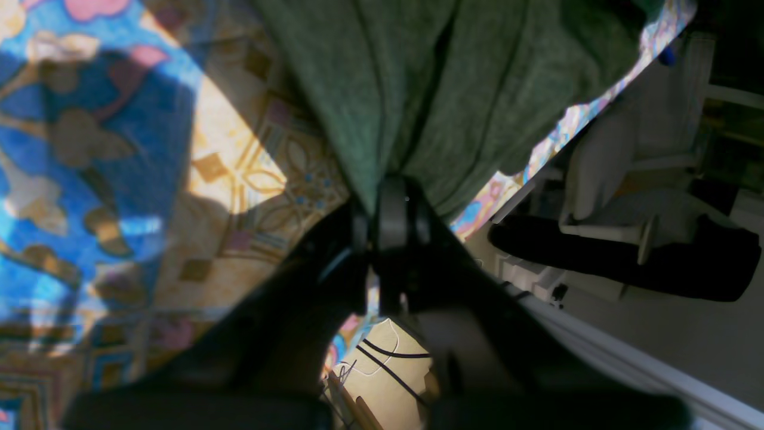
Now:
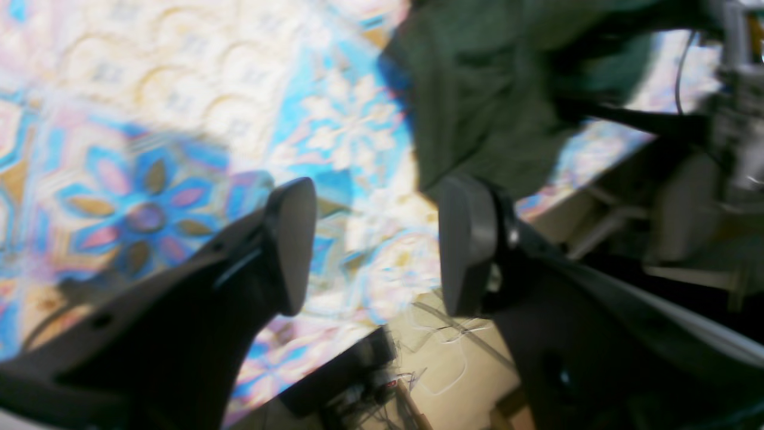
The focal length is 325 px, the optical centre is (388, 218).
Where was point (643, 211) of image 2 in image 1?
[560, 173]
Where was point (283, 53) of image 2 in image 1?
out of view
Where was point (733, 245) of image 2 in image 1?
[634, 200]
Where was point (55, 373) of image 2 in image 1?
on the gripper
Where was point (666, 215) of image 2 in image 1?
[579, 176]
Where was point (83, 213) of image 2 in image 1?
out of view
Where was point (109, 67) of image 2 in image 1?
out of view
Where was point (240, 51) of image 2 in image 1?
out of view
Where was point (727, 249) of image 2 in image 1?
[630, 205]
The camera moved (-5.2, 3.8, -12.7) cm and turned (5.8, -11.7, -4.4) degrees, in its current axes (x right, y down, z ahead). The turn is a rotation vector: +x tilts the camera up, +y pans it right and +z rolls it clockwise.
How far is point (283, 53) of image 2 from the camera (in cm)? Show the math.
In image 1: out of view, so can't triangulate
Estimated depth ≈ 17.5 cm
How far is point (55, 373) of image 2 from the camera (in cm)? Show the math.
In image 1: it moves with the camera, so can't triangulate
Estimated depth ≈ 4.6 cm
